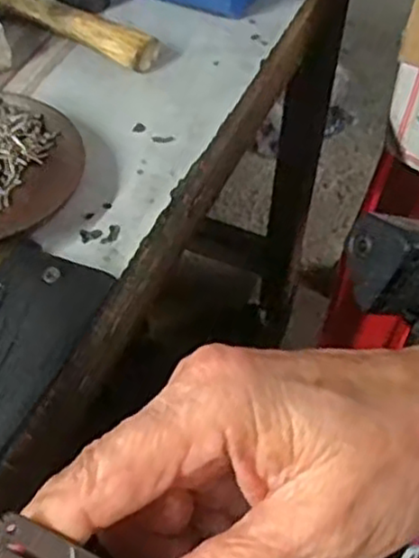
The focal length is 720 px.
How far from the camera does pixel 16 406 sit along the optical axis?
26.1 cm

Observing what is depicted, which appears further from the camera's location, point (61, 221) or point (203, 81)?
point (203, 81)

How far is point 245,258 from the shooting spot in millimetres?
897

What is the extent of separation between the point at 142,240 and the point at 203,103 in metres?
0.11

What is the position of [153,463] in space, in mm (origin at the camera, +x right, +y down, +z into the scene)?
(-14, 44, 172)

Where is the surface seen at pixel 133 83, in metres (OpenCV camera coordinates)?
(-0.044, -0.114, 0.408)

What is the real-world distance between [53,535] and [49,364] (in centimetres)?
11.2

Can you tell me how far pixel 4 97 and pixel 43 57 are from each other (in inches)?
2.48

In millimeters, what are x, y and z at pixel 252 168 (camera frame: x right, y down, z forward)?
(80, -210, 1347)

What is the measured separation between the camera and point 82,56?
16.66 inches

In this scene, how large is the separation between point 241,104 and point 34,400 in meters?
0.22

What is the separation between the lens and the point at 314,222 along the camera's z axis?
4.176 feet

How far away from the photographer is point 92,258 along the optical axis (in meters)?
0.32

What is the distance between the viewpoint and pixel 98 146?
0.37 metres

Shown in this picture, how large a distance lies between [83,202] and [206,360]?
0.588ft

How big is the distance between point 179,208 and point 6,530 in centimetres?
21.8

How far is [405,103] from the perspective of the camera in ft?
1.80

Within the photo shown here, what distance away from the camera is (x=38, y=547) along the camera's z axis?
0.547 ft

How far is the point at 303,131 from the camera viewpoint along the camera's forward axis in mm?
803
